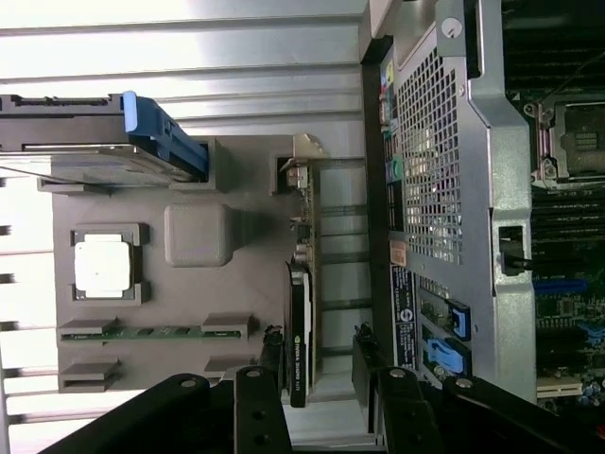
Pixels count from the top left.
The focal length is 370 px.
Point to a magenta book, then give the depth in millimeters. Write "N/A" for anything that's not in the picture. N/A
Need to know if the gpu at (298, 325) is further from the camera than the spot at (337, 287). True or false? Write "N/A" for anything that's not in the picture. false
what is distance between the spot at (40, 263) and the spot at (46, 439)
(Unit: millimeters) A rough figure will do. 151
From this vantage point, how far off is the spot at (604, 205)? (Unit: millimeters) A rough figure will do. 301
